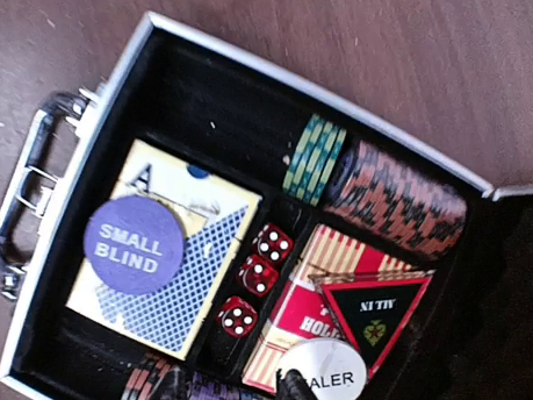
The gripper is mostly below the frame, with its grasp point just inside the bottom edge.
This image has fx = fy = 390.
In the end effector's frame, what is the left/right and up/down move toward the open briefcase at (187, 98)? (Unit: cm) Shift 2cm to the left and 4cm up.
How far forward is the open briefcase at (187, 98), measured from the fingertips along where the gripper points? (Unit: cm) Looks like 14cm.
